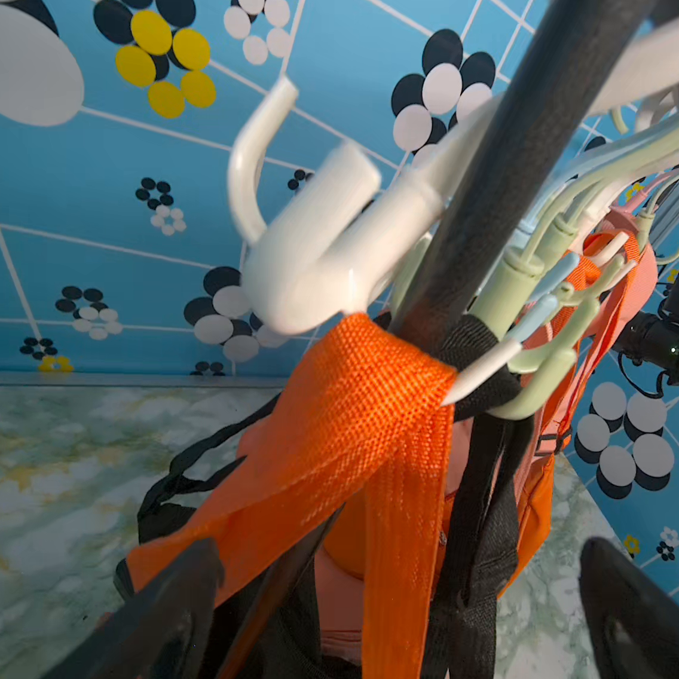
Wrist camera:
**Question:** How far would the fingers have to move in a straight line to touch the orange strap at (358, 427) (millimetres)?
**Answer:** Looks like 30 millimetres.

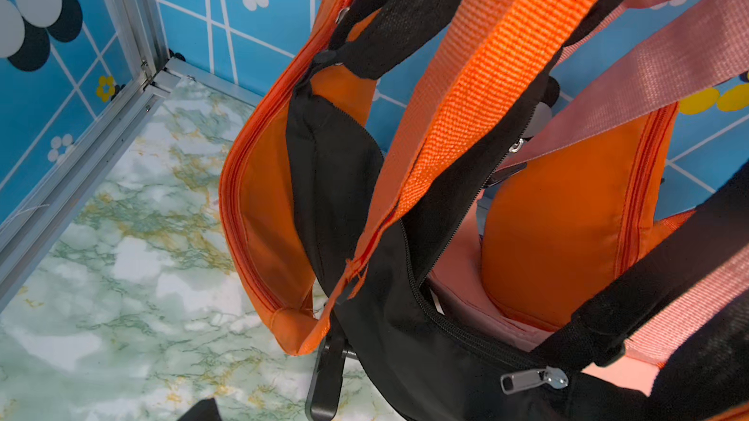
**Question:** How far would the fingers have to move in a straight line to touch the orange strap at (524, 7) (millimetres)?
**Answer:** Looks like 116 millimetres.

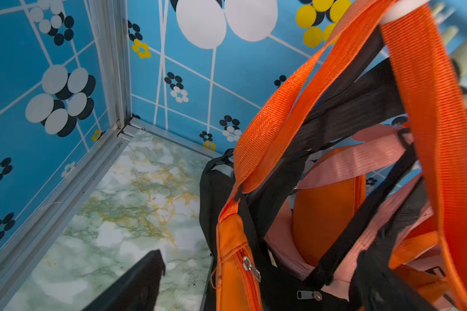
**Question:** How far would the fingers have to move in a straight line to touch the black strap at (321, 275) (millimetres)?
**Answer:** Looks like 236 millimetres.

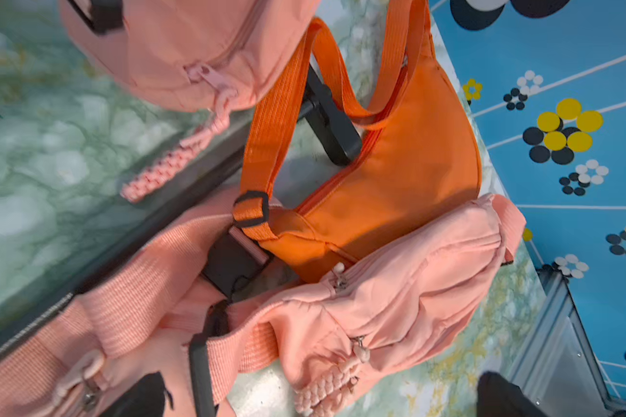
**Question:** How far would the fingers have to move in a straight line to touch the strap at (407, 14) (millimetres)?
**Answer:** Looks like 384 millimetres.

